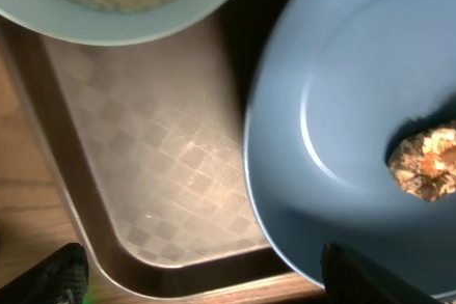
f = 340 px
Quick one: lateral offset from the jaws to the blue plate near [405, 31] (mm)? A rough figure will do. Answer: right: 102
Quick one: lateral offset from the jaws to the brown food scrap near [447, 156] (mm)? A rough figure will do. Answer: right: 131
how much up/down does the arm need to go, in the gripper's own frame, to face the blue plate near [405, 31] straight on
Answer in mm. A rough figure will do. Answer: up: 47
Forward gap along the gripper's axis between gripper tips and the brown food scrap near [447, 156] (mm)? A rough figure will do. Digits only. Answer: 89
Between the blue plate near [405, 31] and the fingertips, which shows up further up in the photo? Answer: the blue plate near [405, 31]
